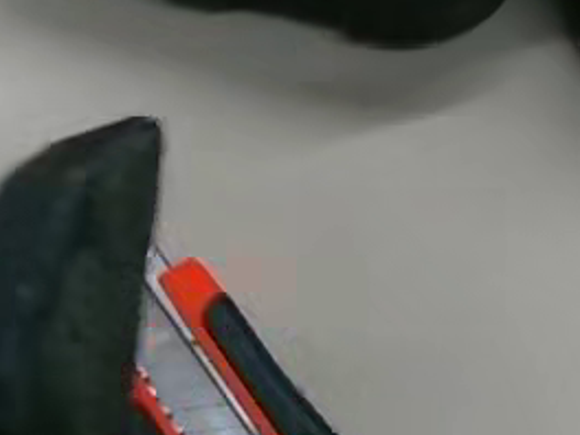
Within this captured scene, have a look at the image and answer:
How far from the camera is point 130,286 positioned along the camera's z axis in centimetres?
8.4

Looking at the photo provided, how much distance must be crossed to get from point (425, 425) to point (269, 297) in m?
0.040

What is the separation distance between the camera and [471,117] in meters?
0.188

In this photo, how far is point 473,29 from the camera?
0.202m

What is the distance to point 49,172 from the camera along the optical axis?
7.8 cm

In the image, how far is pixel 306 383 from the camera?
0.163m

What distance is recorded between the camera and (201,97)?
20.6 cm

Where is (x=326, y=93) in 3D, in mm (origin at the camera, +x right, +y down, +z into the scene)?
(9, -29, 200)

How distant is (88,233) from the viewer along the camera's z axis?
2.93 inches

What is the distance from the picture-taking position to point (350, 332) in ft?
0.547

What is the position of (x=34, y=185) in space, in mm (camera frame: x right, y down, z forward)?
(-22, -3, 76)

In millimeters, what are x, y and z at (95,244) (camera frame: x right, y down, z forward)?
(-16, 2, 76)

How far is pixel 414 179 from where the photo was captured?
0.183 m
